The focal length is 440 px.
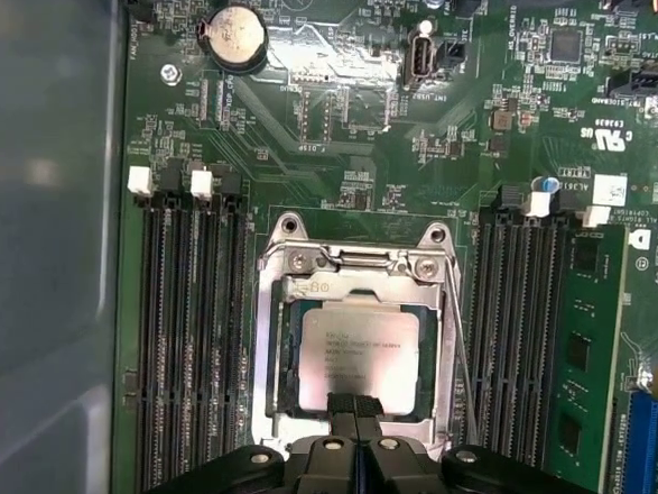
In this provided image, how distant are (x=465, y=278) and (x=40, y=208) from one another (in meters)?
0.143

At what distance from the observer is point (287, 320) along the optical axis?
6.54 inches

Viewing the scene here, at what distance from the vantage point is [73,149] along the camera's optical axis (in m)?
0.136

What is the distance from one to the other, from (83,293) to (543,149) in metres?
0.175

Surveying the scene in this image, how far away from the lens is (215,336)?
0.168m

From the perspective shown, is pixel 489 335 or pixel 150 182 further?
pixel 489 335

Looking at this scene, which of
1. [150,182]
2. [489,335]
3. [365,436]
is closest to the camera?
[365,436]

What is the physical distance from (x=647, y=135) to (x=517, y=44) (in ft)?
0.205

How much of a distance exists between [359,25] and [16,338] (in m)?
0.150

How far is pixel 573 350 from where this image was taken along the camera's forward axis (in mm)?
160

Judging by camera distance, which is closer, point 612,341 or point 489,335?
point 612,341

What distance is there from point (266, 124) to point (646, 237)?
155 mm

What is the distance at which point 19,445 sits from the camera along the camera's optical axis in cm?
12.1

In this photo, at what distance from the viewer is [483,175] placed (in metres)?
0.170

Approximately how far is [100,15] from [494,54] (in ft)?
0.464

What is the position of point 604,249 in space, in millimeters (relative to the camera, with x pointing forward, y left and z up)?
(147, -92, -1)

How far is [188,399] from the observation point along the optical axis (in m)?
0.169

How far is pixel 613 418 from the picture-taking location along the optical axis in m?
0.178

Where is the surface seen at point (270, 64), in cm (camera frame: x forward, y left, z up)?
(16.4, 2.2, 6.8)

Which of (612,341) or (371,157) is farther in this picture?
(371,157)

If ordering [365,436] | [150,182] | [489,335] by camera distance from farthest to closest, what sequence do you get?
[489,335], [150,182], [365,436]

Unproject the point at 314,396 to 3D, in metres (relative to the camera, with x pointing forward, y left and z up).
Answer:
(0.164, 0.005, -0.055)

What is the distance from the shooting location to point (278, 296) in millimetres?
166
